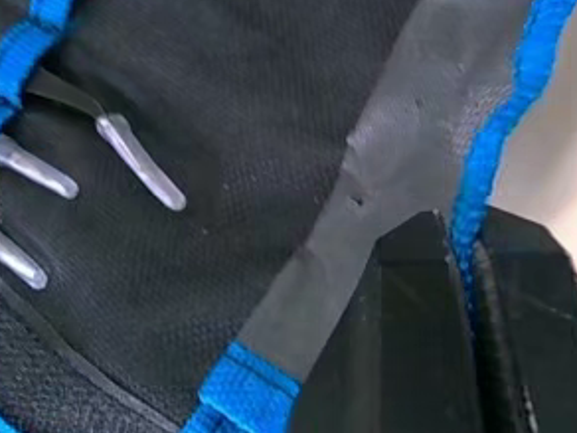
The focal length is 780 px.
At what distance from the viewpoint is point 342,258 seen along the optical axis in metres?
0.121

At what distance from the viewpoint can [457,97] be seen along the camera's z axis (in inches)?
4.38

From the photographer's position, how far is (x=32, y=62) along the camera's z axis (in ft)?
0.534

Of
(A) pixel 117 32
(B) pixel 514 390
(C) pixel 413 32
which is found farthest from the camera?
(A) pixel 117 32

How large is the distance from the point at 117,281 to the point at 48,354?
0.018 m

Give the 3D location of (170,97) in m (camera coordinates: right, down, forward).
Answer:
(-0.022, -0.022, 0.150)

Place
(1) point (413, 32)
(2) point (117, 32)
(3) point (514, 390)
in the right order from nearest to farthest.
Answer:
(3) point (514, 390)
(1) point (413, 32)
(2) point (117, 32)

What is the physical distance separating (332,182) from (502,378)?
0.217 ft

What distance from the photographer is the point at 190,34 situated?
14.9 centimetres

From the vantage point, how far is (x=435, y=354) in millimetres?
66

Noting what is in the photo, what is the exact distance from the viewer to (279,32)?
141mm

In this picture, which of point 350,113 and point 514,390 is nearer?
point 514,390

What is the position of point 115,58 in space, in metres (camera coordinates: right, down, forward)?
(-0.034, -0.031, 0.157)

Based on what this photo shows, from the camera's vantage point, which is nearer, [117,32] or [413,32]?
[413,32]

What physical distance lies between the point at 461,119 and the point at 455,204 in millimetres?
14

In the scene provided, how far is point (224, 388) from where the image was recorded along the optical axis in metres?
0.126

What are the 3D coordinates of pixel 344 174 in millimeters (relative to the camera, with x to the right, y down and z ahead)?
(9, -7, 126)

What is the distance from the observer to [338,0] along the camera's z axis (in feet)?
0.446

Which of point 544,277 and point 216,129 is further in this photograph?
point 216,129

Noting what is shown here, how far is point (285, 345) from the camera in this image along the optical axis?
0.407ft

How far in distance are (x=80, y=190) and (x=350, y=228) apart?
0.061 metres

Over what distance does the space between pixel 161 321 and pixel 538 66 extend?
0.075 m
